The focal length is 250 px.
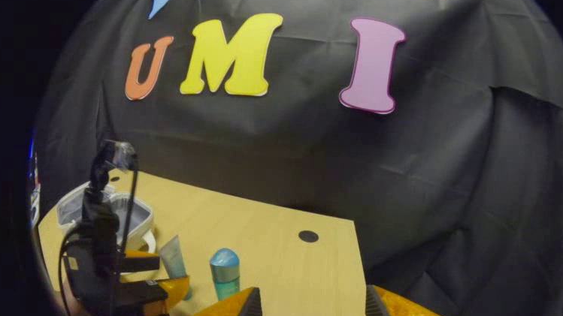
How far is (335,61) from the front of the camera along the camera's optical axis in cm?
68.6

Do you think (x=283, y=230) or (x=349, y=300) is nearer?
(x=349, y=300)

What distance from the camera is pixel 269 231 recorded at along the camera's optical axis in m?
0.657

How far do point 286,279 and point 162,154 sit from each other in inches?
27.62

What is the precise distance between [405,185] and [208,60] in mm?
812

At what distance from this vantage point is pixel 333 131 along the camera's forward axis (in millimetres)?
735

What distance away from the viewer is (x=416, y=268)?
0.780 metres

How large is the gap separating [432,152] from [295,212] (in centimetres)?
50.7

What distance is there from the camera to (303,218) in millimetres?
761

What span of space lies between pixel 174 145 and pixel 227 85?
312 mm

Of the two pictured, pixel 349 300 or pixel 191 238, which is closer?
pixel 349 300

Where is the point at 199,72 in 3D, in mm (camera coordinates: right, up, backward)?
(-286, 351, -786)

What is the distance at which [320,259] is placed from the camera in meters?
0.551

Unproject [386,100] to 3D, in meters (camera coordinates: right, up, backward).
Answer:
(0.304, 0.209, -0.681)

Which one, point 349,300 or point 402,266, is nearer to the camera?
point 349,300

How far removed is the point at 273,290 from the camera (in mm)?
429

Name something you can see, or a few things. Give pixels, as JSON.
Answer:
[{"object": "suitcase", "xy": [126, 221]}, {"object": "bottle", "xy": [225, 275]}, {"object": "tube", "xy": [174, 258]}]

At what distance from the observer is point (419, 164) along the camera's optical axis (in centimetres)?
70.6
